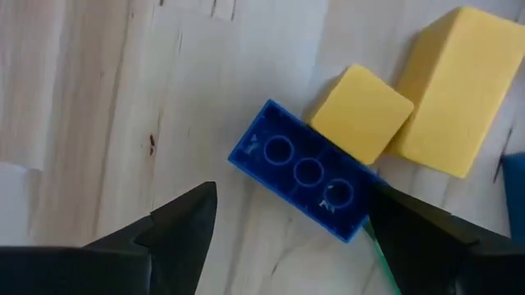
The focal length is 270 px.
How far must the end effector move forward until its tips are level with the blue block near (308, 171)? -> Around 0.7 cm
